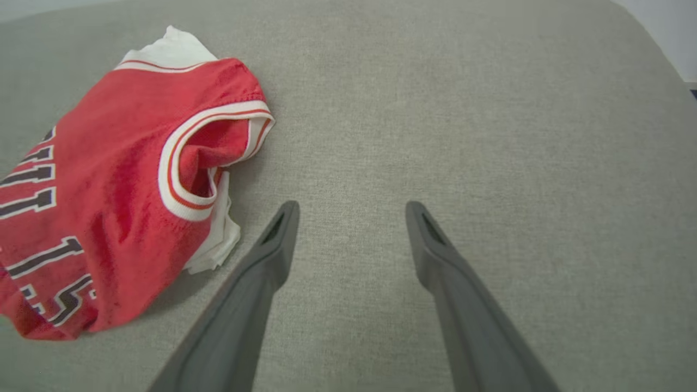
How far away does the spot at pixel column 374, row 262 sit from the point where this was shot in metres?
approximately 0.187 metres

How far is the spot at pixel column 285, row 360 from me, looking through this camera in metres?
approximately 0.173 metres

Judging by depth only, is the spot at pixel column 175, row 77 nearer to the viewer than the spot at pixel column 250, row 340? Answer yes or no.
no

Can you tell me which is farther away, the spot at pixel column 108, row 175 or the spot at pixel column 382, row 102?
the spot at pixel column 382, row 102

Please report the distance between the lens and the spot at pixel column 564, row 103. (in metres)
approximately 0.235 metres

Please estimate how far the spot at pixel column 175, row 77 lies from the spot at pixel column 108, row 175. (in metres)
approximately 0.116 metres

